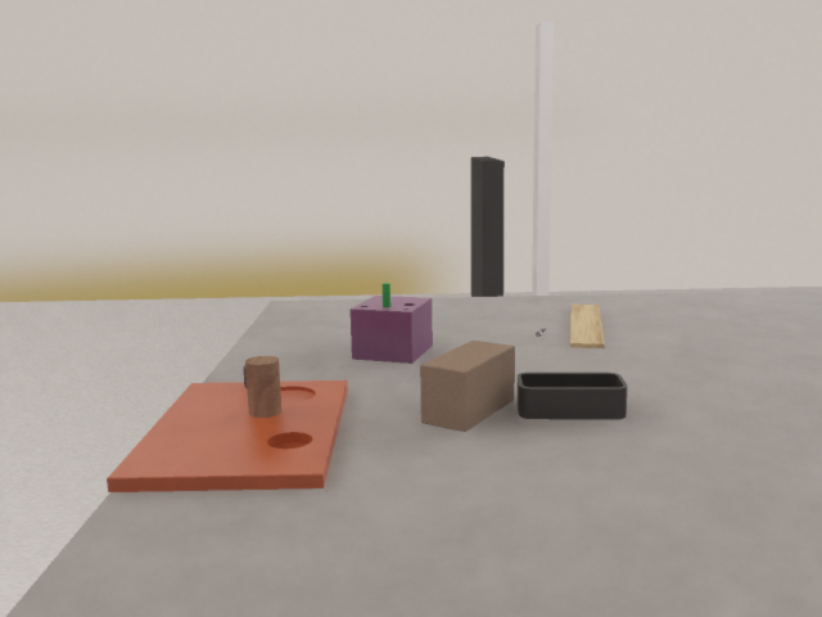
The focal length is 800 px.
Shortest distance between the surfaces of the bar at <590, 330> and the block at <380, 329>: 14 centimetres
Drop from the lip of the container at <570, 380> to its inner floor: 2 centimetres
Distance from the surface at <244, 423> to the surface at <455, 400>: 16 centimetres
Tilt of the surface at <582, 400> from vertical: 0 degrees
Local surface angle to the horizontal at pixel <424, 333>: 90 degrees
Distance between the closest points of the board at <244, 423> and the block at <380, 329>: 9 centimetres
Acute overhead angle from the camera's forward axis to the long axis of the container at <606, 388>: 86 degrees
